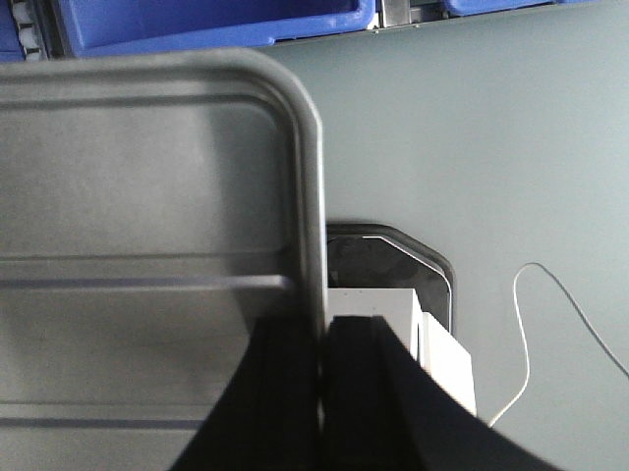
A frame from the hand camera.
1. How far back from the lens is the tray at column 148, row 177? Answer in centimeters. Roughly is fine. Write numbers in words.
eleven centimetres
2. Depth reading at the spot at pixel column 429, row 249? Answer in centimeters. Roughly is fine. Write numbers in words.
one hundred ten centimetres
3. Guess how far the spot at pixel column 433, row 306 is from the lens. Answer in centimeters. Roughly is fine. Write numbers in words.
one hundred centimetres
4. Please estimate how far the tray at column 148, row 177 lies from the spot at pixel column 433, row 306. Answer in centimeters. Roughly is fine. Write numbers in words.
ninety-five centimetres
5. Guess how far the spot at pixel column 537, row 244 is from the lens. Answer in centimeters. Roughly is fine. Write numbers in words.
ninety-six centimetres
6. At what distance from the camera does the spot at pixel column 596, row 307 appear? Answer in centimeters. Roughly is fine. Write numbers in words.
one hundred centimetres
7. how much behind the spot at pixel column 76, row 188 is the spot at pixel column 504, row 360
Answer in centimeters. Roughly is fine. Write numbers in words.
ninety-six centimetres
